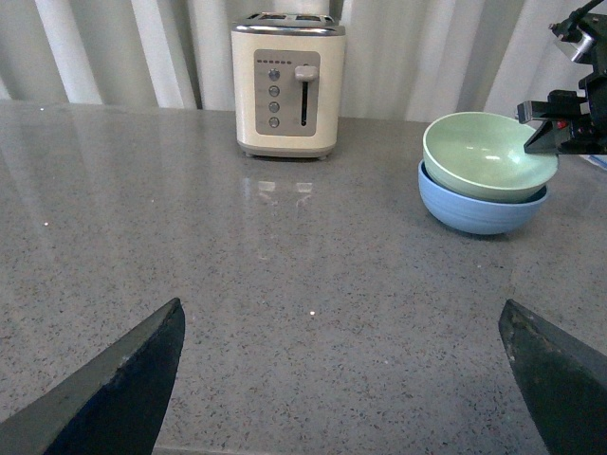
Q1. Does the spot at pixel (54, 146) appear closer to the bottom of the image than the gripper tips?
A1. No.

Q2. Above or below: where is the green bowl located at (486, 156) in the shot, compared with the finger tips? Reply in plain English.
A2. The green bowl located at (486, 156) appears above the finger tips in the shot.

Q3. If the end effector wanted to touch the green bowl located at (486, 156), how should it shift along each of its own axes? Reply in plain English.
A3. Go 8.3 in right, 3.0 in down and 14.1 in forward.

